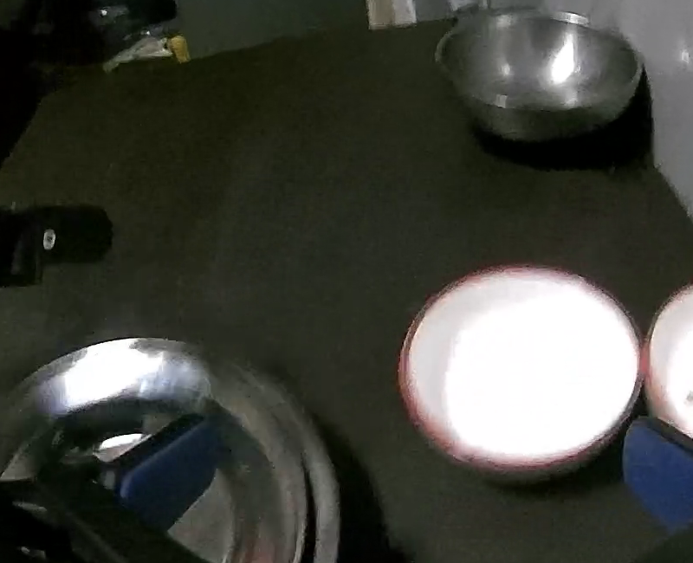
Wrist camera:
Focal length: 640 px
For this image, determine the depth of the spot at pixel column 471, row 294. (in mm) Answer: 251 millimetres
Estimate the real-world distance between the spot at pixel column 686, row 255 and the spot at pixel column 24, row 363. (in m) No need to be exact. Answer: 0.36 metres
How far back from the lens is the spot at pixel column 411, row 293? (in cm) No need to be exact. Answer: 31 centimetres
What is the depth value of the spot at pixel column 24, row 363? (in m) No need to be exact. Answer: 0.32 metres
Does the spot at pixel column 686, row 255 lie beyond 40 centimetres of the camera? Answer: No
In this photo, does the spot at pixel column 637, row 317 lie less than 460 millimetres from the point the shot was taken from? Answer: Yes
